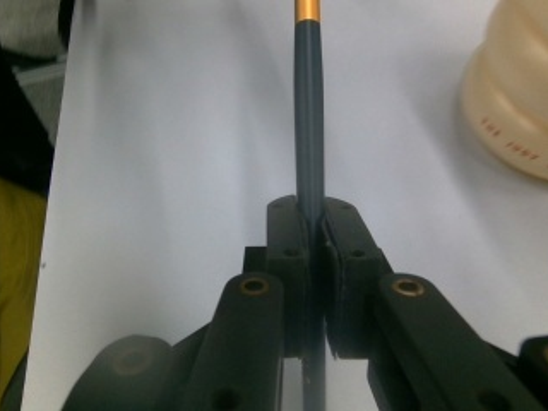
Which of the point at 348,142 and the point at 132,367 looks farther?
the point at 348,142

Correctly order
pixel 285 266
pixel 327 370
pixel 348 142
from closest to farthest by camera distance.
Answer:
pixel 285 266 < pixel 327 370 < pixel 348 142

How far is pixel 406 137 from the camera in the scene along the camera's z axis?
0.21 m

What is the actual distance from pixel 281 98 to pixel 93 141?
0.397 ft

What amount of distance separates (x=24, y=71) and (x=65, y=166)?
53.33 inches

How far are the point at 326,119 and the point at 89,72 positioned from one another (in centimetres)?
17.1

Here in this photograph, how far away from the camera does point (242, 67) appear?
0.820 ft

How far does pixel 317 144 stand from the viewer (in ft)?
0.29

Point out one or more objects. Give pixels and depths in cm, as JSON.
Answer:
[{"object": "slim brush", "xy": [307, 129], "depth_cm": 8.9}]

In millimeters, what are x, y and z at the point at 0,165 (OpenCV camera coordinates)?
(-261, -38, 353)

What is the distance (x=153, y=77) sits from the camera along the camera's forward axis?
0.831ft

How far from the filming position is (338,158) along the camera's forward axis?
0.688ft

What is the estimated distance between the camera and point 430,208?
191 millimetres

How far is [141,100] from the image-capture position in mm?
245

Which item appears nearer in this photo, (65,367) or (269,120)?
(65,367)

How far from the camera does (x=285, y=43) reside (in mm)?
257

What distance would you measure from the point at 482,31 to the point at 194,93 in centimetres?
19.4

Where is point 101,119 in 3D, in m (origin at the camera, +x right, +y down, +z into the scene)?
(-0.111, -0.056, 0.240)
